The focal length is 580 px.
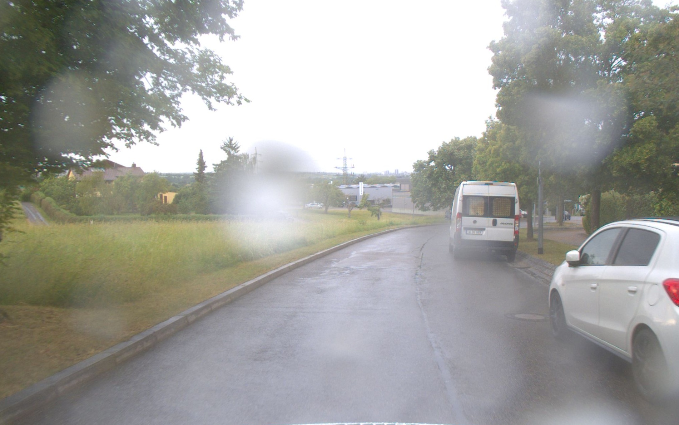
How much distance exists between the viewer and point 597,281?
602cm

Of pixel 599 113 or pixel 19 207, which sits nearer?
pixel 19 207

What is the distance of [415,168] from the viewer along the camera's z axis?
2605 inches

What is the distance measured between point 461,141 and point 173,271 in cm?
5581

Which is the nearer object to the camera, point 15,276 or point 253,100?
point 15,276

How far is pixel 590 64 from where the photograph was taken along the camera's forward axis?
44.0ft

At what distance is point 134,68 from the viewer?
7.17 m

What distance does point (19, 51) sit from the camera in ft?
18.2

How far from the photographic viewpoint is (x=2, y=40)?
19.3 ft

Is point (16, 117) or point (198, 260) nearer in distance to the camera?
point (16, 117)

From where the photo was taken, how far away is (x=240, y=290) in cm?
1014

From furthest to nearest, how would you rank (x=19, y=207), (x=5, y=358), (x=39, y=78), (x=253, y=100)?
(x=253, y=100) → (x=19, y=207) → (x=39, y=78) → (x=5, y=358)

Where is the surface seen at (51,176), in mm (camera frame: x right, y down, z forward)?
(-3290, -396, 6620)

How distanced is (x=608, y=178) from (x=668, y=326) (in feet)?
32.1

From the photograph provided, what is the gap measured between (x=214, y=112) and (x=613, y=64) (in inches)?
420

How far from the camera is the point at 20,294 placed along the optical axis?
7.94 metres

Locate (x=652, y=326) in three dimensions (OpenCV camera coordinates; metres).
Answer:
(2.69, 0.93, 4.92)

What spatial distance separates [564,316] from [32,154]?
6437 millimetres

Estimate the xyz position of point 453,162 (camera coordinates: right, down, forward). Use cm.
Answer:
(1293, -544, 6545)

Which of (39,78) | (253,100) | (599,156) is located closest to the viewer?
(39,78)

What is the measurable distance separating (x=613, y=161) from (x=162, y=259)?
371 inches

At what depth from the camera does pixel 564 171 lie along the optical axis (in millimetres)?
14919

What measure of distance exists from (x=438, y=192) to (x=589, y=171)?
49.5 m
